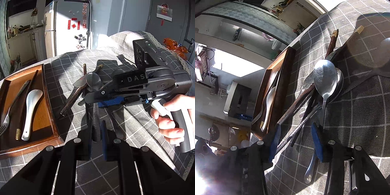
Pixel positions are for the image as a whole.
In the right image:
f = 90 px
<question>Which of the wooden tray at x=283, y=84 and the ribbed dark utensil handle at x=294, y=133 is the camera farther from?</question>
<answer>wooden tray</answer>
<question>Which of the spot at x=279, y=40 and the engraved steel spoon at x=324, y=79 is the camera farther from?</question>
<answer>spot at x=279, y=40</answer>
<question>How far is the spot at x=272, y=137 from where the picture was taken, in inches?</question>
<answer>3.5</answer>
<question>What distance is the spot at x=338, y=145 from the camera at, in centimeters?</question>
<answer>7.0</answer>
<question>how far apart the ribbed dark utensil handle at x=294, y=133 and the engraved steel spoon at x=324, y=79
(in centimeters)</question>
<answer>9.4</answer>
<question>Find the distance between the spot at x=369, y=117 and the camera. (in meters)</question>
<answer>0.069</answer>
